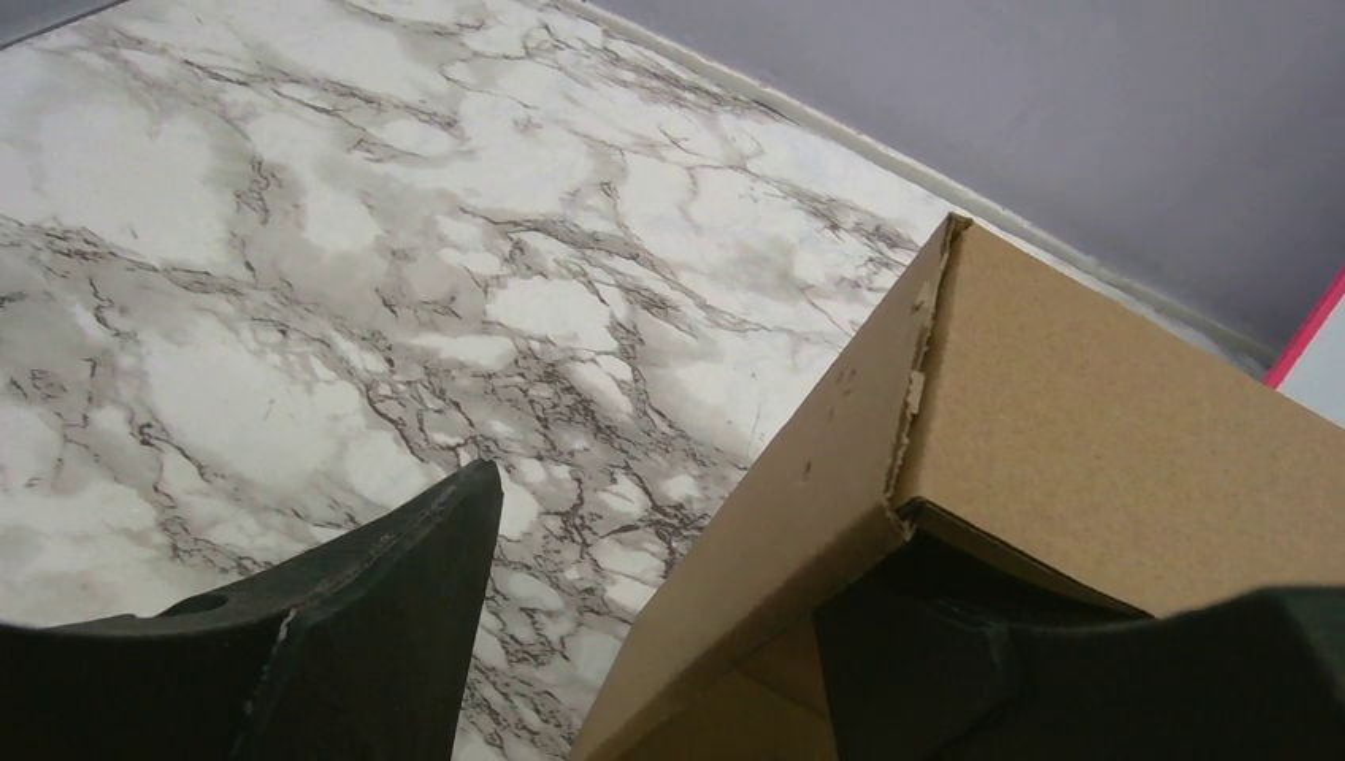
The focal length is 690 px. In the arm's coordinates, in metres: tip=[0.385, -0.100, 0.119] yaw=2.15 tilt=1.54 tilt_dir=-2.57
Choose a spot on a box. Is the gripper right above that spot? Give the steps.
Box: pixel (1015, 428)
Spot straight below the gripper: (554, 631)
Error right in the picture ≈ 0.020 m
Error up in the picture ≈ -0.035 m (as if seen from straight overhead; perspective puts the point's pixel above the landing spot)
Picture right, in the arm's axes = (cos(yaw), sin(yaw)) = (cos(2.15), sin(2.15)) = (-0.547, 0.837)
Picture up, in the arm's axes = (-sin(yaw), cos(yaw)) = (-0.837, -0.547)
Move = error right × picture right + error up × picture up = 0.020 × (-0.547, 0.837) + (-0.035) × (-0.837, -0.547) = (0.018, 0.036) m
Goal = tip + move = (0.385, -0.100) + (0.018, 0.036) = (0.403, -0.064) m
Distance to move = √(0.018² + 0.036²) = 0.040 m
Lined up (within 0.02 m)? 0.040 ≥ 0.02, so no
